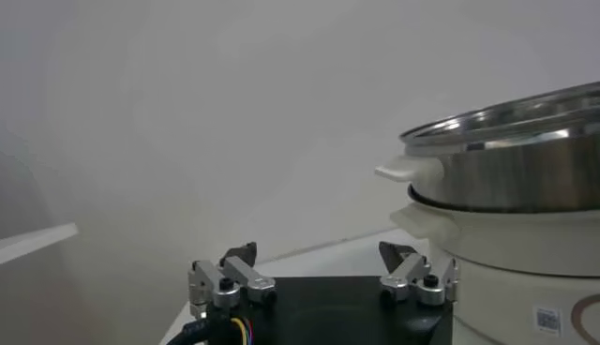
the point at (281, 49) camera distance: 63 cm
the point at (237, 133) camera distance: 64 cm
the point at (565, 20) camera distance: 65 cm
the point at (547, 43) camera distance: 65 cm
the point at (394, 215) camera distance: 35 cm
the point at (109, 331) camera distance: 69 cm
